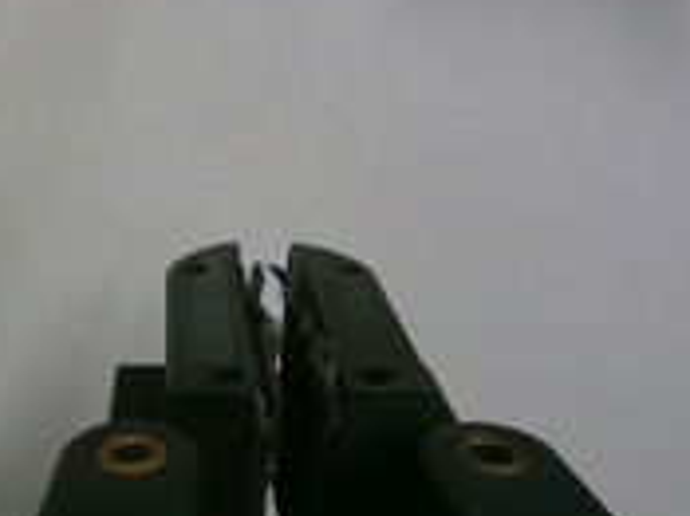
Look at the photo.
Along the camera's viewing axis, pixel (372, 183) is 18 centimeters out.
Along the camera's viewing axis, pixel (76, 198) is 15 centimeters out.
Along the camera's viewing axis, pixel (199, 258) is 11 centimeters out.
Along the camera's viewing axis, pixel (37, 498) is 12 centimeters out.
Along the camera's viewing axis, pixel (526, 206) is 19 centimeters out.
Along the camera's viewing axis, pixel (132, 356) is 14 centimeters out.
